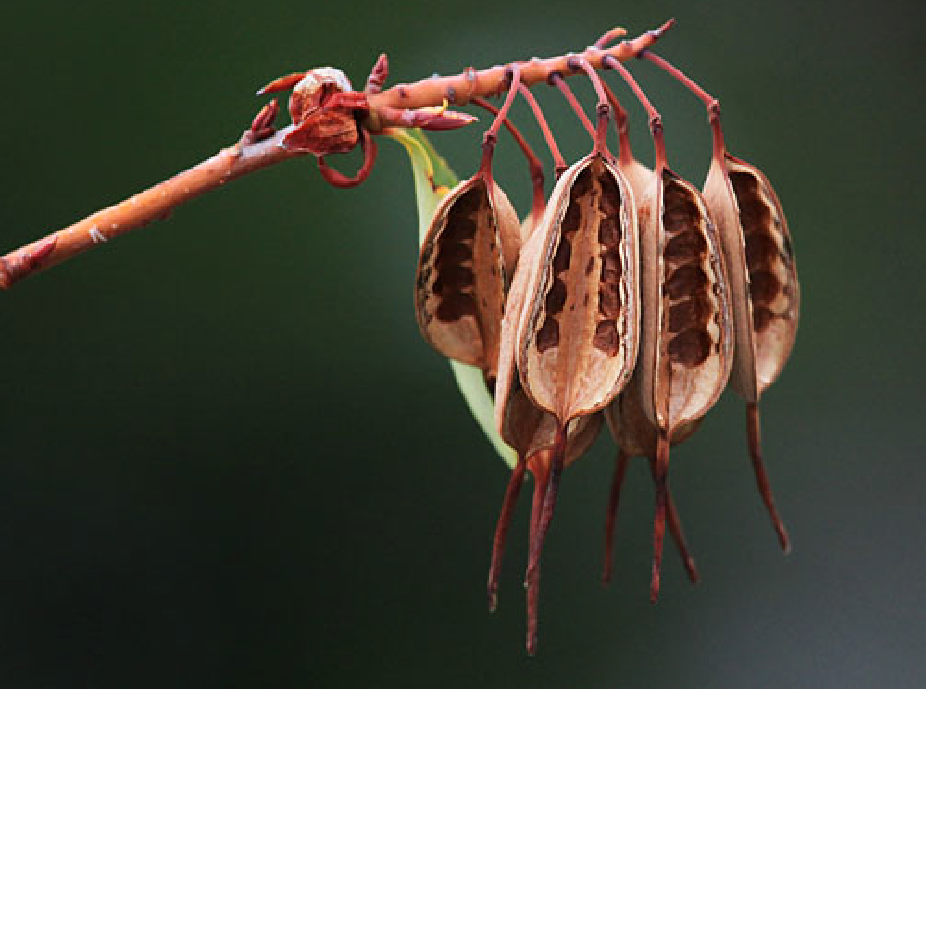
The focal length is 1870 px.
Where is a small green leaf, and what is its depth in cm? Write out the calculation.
Position in the image: (425, 215)
Edge pixels: (413, 130), (506, 463)
Apparent size = sqrt((506 - 413)**2 + (463 - 130)**2) = 346 px
Actual size ~ 1.1 cm
Distance from the camera = focal length * actual size / apparent size = 1870 * 1.1 / 346 = 5.9 cm
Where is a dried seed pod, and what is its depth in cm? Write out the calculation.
Position in the image: (565, 345)
Edge pixels: (525, 645), (602, 149)
Apparent size = sqrt((602 - 525)**2 + (645 - 149)**2) = 502 px
Actual size ~ 1.5 cm
Distance from the camera = focal length * actual size / apparent size = 1870 * 1.5 / 502 = 5.6 cm
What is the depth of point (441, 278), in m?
0.057
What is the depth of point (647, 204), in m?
0.055
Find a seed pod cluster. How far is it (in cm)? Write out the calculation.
Position in the image: (610, 315)
Edge pixels: (526, 649), (688, 82)
Apparent size = sqrt((688 - 526)**2 + (649 - 82)**2) = 590 px
Actual size ~ 1.7 cm
Distance from the camera = focal length * actual size / apparent size = 1870 * 1.7 / 590 = 5.4 cm
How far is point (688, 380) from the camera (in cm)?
5.5
